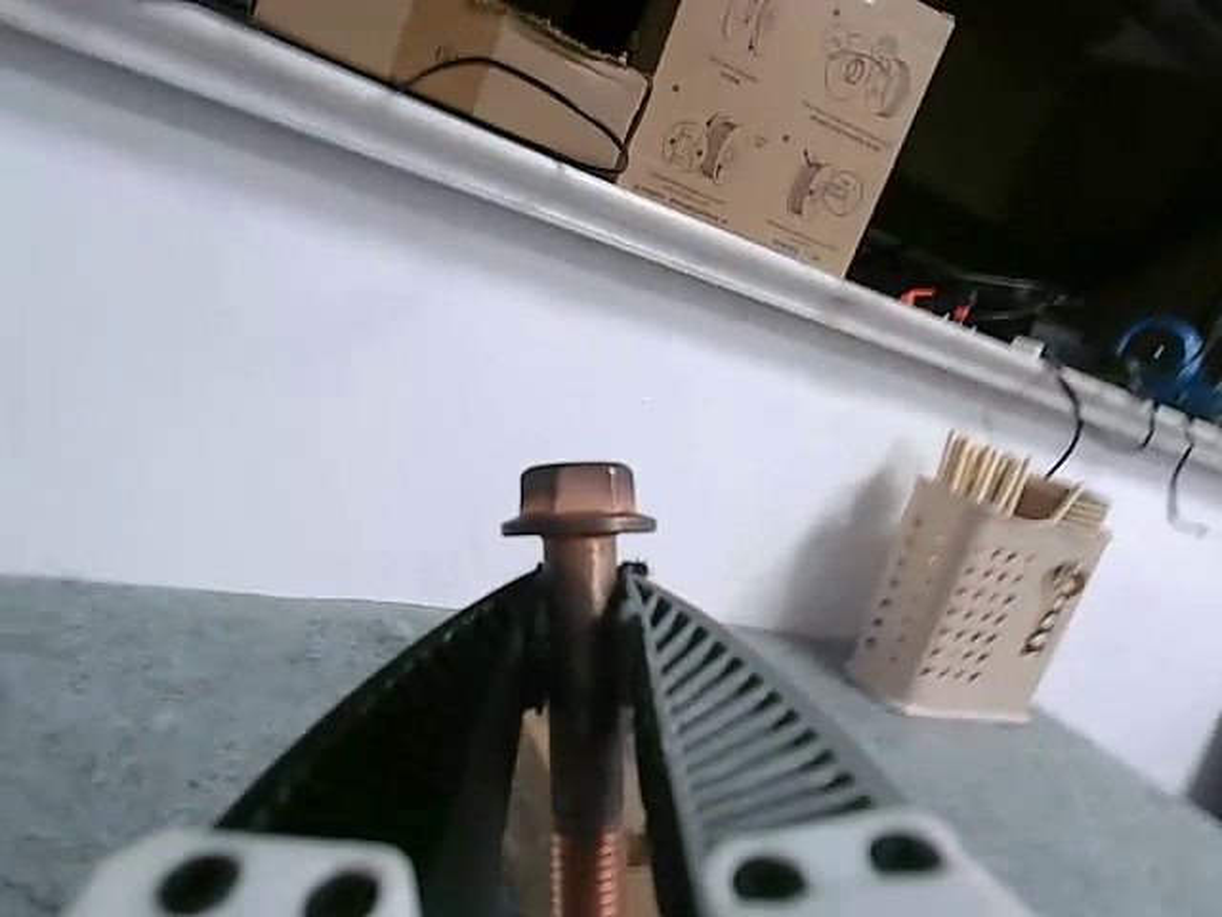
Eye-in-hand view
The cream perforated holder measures 135 mm across.
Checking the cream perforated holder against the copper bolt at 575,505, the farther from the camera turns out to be the cream perforated holder.
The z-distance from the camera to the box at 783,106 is 534 mm.
